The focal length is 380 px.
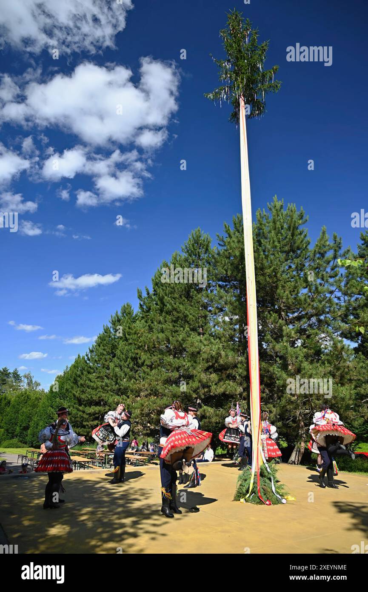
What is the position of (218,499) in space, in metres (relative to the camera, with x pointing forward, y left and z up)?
(7.35, -0.66, -3.96)

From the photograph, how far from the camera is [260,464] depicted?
7160 mm

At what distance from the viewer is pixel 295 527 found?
5.32 metres

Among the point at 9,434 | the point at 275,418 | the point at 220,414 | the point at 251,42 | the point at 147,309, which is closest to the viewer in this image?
the point at 251,42

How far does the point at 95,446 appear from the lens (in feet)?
125

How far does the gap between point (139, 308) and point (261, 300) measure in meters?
14.9

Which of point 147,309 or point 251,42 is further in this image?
point 147,309

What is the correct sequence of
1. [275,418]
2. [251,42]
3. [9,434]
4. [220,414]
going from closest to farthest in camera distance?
[251,42], [275,418], [220,414], [9,434]

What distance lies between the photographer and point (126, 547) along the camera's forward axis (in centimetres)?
432

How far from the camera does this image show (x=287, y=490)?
8375 mm

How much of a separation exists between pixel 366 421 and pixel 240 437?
7.64 metres

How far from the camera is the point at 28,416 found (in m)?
46.7

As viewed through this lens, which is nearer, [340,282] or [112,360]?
[340,282]

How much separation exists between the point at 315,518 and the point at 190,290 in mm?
17545

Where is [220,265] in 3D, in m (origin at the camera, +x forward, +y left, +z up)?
(19.73, -1.89, 1.61)

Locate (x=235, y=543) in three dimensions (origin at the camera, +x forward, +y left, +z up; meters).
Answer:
(4.51, -0.62, -2.96)

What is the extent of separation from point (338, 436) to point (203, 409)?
9.78 meters

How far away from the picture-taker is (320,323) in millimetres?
15312

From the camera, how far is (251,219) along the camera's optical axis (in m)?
8.38

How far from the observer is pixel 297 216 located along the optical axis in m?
16.5

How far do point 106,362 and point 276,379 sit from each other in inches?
879

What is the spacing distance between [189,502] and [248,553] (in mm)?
3070

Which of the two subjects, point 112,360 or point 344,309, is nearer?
point 344,309
